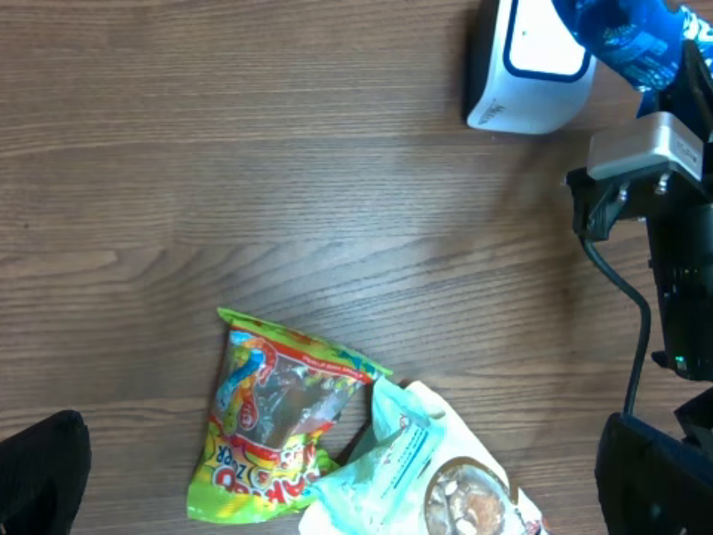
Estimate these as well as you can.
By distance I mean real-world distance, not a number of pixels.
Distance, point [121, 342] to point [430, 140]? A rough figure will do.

319 mm

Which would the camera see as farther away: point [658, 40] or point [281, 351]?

point [281, 351]

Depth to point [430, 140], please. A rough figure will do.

442 mm

